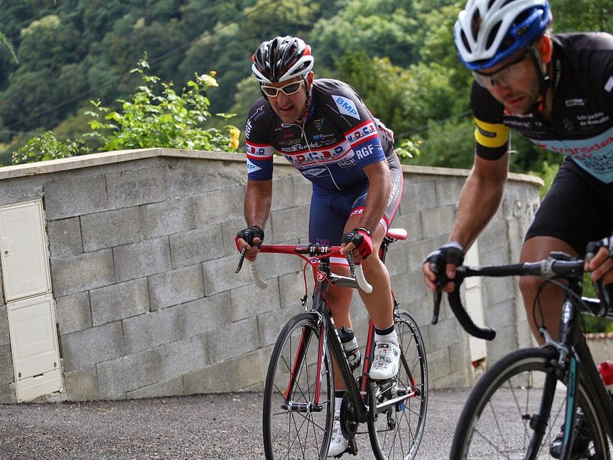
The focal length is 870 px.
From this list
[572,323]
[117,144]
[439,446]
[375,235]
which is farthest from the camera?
[117,144]

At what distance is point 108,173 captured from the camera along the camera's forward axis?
22.0 ft

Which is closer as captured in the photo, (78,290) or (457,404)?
(78,290)

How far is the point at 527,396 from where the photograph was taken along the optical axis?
302 centimetres

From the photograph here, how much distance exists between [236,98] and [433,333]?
41169 millimetres

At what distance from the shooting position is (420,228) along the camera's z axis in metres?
9.75

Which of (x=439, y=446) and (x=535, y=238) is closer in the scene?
(x=535, y=238)

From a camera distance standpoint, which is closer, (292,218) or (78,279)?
(78,279)

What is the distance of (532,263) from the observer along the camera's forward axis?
303 centimetres

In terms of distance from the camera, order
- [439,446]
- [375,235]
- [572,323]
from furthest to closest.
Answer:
[439,446]
[375,235]
[572,323]

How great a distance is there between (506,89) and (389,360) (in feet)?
7.28

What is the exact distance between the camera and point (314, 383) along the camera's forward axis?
435 centimetres

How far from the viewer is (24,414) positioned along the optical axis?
590 cm

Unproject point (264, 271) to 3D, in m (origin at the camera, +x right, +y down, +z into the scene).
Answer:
(-0.39, 0.38, 8.03)

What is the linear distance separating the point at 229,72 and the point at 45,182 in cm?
5058

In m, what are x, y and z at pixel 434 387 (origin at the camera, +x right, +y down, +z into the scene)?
(1.51, 1.85, 10.21)

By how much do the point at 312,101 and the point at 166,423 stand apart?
2739 millimetres

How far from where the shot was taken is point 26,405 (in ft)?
20.3

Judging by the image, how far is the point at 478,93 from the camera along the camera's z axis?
129 inches

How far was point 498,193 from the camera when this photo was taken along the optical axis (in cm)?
337

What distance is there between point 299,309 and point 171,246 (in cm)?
175

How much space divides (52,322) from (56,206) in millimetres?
850

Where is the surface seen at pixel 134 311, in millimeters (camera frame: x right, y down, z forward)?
(-1369, 647, 6938)
